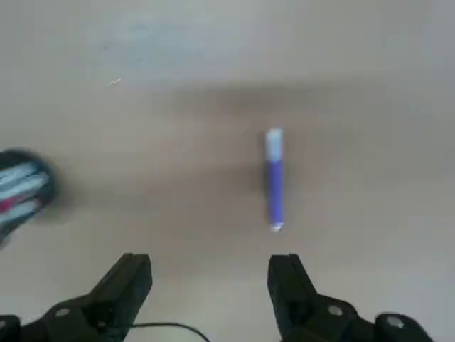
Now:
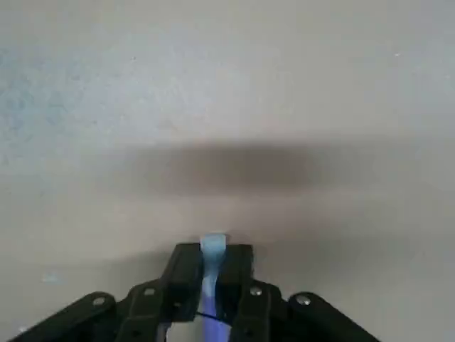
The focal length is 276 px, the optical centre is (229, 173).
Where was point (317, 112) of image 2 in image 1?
[335, 62]
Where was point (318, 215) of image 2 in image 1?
[329, 118]
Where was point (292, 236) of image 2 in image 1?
[315, 129]
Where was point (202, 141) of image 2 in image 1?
[273, 76]
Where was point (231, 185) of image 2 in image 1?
[286, 101]
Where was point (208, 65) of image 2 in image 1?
[281, 34]
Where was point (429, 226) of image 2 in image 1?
[385, 127]
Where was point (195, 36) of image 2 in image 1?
[275, 17]
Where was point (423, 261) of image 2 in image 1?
[380, 145]
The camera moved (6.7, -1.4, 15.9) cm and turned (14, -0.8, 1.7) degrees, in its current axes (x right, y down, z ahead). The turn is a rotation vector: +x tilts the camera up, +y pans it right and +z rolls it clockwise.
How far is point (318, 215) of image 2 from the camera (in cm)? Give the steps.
Match in image 1: (329, 118)
Lens distortion: small
Without the rotation = (329, 118) rotated by (-14, 0.8, -1.7) degrees = (331, 183)
Shift in y = 183 − 215 = -32 px
Pixels from centre = 183 − 173 = 10 px
Depth = (focal length × move down − pixels from centre × move ahead) / shift = (276 × (-1.4) − 10 × 15.9) / (-32) = (-386.4 − 159) / (-32) = -545.4 / (-32) = 17.0 cm
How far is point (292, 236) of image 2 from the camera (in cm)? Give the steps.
Match in image 1: (315, 129)
Lens distortion: small
Without the rotation = (315, 129) rotated by (-14, 0.8, -1.7) degrees = (318, 194)
Shift in y = 194 − 236 = -42 px
Pixels from centre = 194 − 173 = 21 px
Depth = (focal length × move down − pixels from centre × move ahead) / shift = (276 × (-1.4) − 21 × 15.9) / (-42) = (-386.4 − 333.9) / (-42) = -720.3 / (-42) = 17.1 cm
